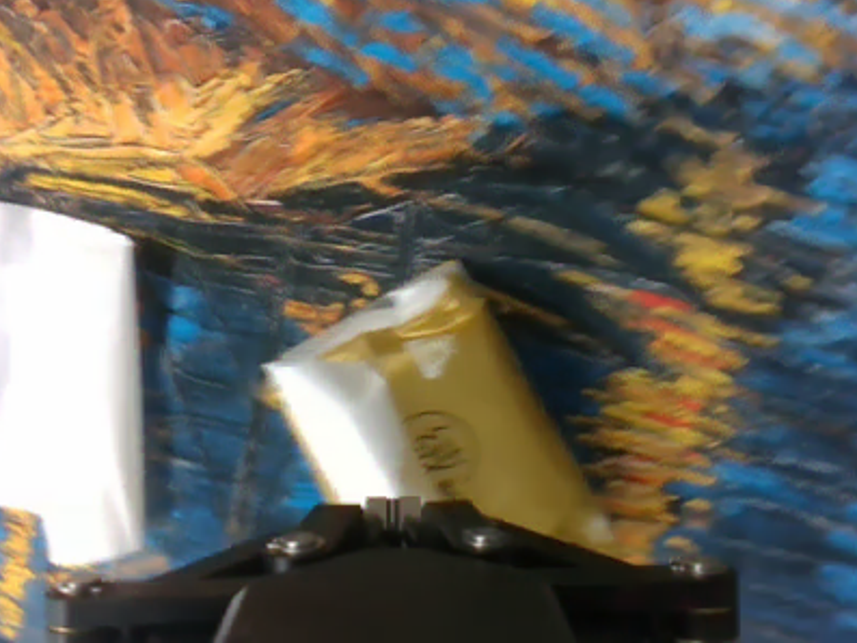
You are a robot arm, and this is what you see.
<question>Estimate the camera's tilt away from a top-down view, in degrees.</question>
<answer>12</answer>
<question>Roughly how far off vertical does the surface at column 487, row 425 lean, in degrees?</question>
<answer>71</answer>
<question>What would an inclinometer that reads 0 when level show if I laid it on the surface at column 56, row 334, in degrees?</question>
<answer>13</answer>
